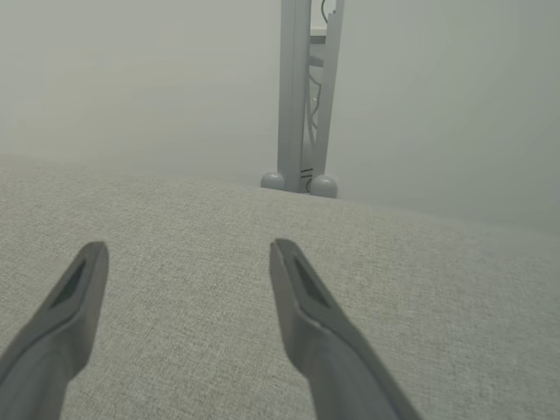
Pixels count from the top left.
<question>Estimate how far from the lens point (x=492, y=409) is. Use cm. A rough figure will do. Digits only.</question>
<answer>19</answer>
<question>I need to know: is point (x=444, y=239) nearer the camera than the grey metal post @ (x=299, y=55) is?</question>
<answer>yes</answer>
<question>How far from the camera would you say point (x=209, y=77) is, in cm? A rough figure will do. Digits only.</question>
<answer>61</answer>
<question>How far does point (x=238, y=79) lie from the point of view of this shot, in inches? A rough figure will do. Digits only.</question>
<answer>24</answer>
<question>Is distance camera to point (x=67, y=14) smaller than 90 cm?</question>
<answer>yes</answer>
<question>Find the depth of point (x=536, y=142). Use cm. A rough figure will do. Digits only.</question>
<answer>55</answer>
